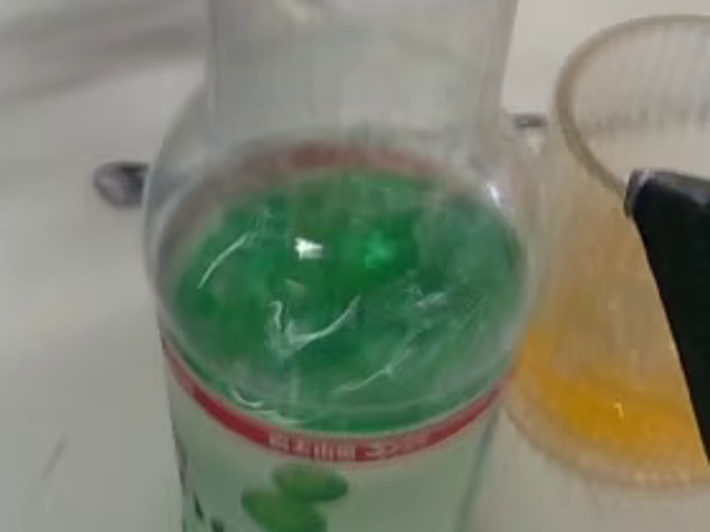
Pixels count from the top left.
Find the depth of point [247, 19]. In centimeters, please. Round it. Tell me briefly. Looks like 11 centimeters.
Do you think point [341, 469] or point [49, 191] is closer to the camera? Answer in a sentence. Point [341, 469] is in front.
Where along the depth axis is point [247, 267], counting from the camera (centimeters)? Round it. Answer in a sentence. Its depth is about 14 centimeters.
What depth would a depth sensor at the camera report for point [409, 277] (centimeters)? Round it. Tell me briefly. About 15 centimeters.
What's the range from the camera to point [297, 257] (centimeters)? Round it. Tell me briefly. 14 centimeters from the camera.
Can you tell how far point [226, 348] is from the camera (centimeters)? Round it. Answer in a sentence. Its depth is about 15 centimeters.
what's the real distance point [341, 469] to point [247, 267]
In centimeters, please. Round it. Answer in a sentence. It's about 4 centimeters.
